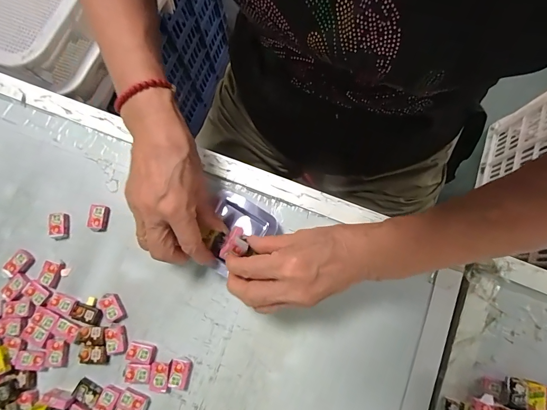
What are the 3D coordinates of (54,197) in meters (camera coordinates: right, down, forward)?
(-0.245, -0.008, 0.351)

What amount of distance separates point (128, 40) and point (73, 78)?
337 mm

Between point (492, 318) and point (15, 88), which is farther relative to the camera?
point (15, 88)

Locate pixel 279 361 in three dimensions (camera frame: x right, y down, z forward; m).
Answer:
(0.007, 0.157, 0.311)

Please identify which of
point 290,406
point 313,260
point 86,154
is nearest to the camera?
point 313,260

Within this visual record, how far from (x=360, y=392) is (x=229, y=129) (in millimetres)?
379

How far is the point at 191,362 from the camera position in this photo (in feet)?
1.020

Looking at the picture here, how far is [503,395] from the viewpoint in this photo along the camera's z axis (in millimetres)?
283

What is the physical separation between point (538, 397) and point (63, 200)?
51.6 cm

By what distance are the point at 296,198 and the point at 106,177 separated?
0.217 metres

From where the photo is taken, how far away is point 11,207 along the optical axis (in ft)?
1.170

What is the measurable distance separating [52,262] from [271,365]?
25.5 cm

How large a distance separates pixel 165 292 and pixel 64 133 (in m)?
0.226

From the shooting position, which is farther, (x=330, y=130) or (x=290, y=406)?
(x=330, y=130)

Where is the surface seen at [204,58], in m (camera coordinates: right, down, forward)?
(-0.226, -0.482, 1.023)

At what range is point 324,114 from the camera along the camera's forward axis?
0.365 m

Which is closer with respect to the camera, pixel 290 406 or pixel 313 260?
pixel 313 260

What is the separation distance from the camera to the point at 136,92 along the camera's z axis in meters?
0.253

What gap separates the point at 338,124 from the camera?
1.208 feet

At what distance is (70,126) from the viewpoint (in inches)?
14.60

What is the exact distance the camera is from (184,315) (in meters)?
0.322

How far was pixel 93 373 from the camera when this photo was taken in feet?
1.020

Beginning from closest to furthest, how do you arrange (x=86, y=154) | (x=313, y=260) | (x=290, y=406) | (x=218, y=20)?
(x=313, y=260) → (x=290, y=406) → (x=86, y=154) → (x=218, y=20)
